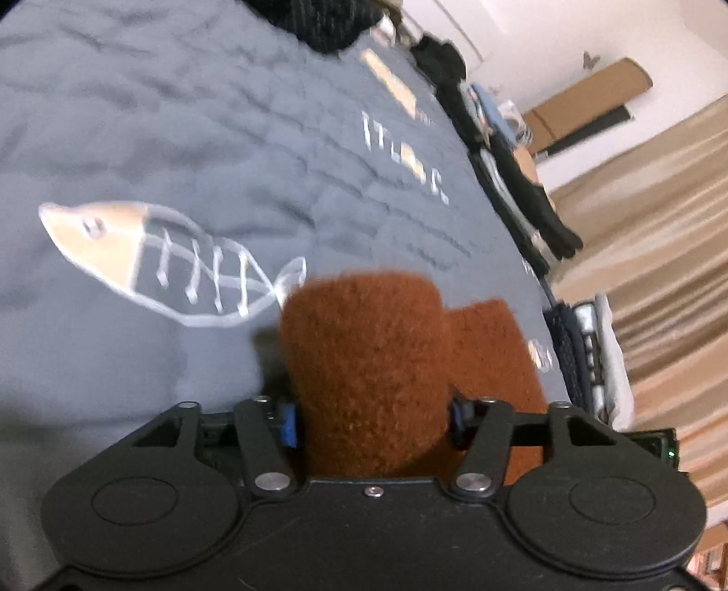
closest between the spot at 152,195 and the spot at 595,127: the spot at 152,195
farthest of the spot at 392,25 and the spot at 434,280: the spot at 392,25
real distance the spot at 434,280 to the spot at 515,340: 12 centimetres
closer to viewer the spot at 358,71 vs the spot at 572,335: the spot at 358,71
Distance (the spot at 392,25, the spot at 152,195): 140 centimetres
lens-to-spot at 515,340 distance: 21 centimetres
